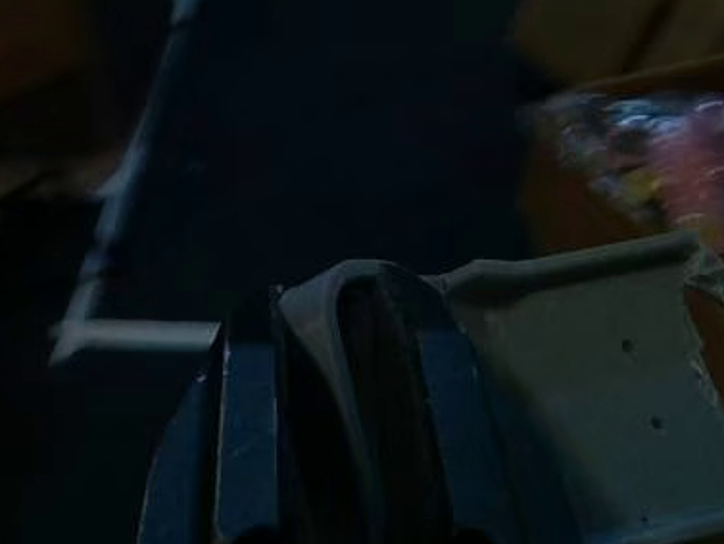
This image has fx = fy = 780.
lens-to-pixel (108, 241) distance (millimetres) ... 1167
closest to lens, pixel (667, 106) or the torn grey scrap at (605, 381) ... torn grey scrap at (605, 381)
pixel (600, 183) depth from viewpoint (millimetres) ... 764
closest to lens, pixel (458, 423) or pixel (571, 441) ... pixel (458, 423)
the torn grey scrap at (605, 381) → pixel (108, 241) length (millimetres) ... 1133
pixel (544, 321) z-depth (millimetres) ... 119
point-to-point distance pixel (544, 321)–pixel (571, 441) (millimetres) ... 17
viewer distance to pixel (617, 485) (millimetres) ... 113
